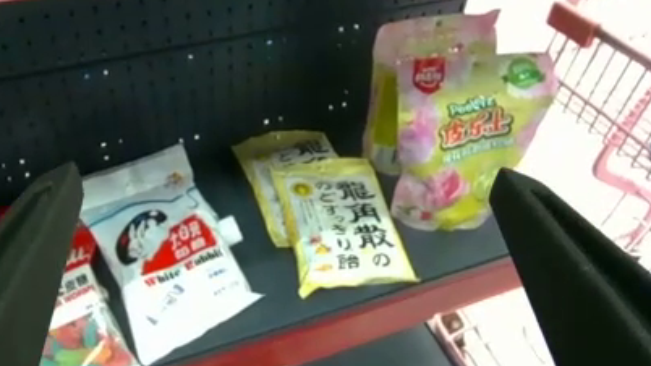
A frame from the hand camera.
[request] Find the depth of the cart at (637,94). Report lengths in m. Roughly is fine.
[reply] It's roughly 0.54 metres from the lens.
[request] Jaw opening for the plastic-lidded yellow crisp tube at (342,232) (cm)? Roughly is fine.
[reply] roughly 12 centimetres
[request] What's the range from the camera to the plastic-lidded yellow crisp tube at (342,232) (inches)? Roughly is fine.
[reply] Roughly 24 inches.
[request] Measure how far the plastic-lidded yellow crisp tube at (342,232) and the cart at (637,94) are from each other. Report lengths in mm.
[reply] The distance is about 334 millimetres.
